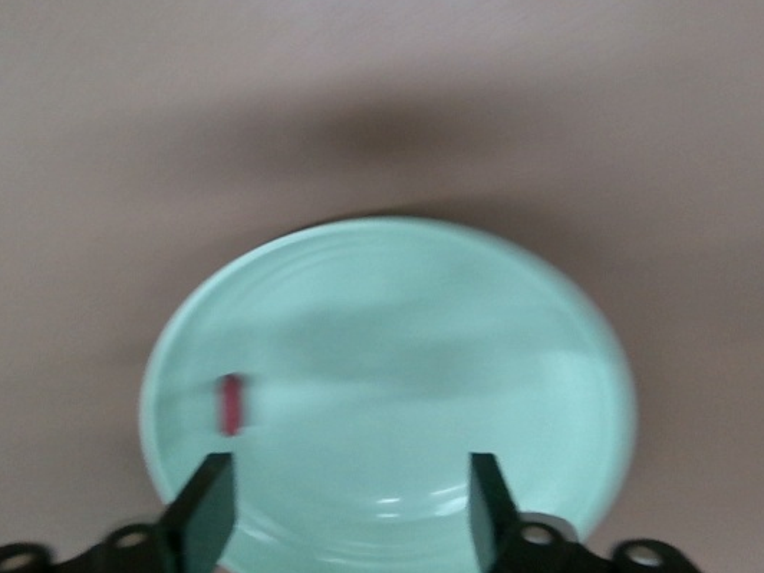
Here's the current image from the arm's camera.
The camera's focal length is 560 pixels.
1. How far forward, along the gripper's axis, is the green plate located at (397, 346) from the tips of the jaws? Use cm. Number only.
7.3
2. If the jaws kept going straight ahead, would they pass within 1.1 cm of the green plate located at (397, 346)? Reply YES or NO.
NO
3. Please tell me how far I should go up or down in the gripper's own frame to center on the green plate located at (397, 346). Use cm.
up 2.2
